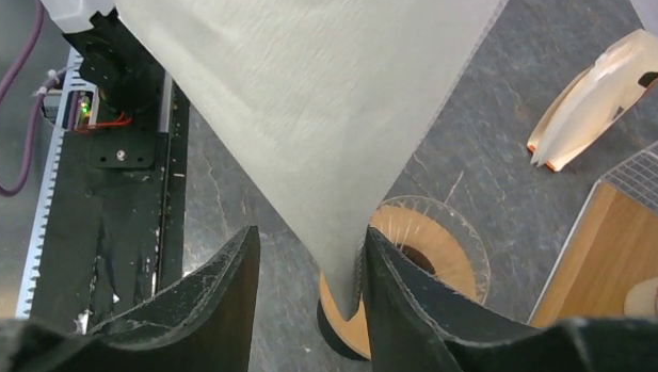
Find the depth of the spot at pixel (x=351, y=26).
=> 91 mm
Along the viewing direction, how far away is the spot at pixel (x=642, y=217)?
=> 568 mm
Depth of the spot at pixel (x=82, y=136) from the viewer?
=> 517 mm
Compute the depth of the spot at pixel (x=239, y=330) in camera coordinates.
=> 103 mm
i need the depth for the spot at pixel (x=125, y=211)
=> 488 mm
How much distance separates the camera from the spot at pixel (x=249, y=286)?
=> 119 mm
